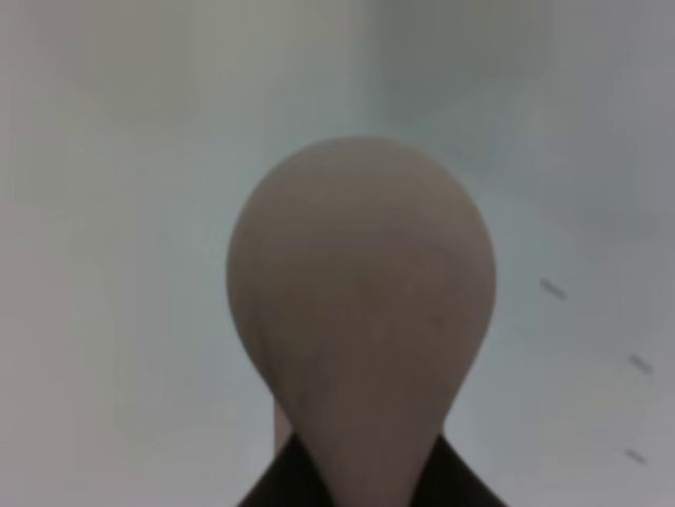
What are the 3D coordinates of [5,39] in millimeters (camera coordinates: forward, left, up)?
(268, 138, 89)

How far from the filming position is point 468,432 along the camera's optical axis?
24.0cm

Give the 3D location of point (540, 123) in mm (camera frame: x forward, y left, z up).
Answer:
(234, -73, 48)

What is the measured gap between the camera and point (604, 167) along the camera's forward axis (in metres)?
0.231

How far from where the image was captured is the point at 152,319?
0.862 ft

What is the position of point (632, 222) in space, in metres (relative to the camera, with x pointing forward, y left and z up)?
(0.230, -0.103, 0.011)

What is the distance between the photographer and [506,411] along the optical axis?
237mm

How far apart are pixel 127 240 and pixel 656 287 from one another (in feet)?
0.663

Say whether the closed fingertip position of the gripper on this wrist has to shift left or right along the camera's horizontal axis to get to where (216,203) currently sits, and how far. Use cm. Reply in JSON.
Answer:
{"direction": "left", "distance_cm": 5.2}

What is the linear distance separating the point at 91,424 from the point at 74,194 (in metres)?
0.095

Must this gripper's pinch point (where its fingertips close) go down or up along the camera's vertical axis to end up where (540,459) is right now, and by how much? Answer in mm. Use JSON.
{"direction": "down", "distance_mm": 44}

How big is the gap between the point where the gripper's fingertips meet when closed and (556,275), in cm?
13.9

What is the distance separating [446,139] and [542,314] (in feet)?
0.240

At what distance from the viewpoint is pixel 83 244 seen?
26.7 cm

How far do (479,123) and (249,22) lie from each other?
0.317ft

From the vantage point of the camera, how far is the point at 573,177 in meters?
0.233

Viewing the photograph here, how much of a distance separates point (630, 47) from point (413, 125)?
0.260 ft

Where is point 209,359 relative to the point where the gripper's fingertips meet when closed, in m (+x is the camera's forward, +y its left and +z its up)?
(0.138, 0.055, -0.012)

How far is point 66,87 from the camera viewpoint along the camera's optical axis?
10.44 inches

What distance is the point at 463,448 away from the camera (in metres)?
0.240

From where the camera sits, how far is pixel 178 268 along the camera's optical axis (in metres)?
0.260

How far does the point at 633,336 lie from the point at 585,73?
9.5 centimetres
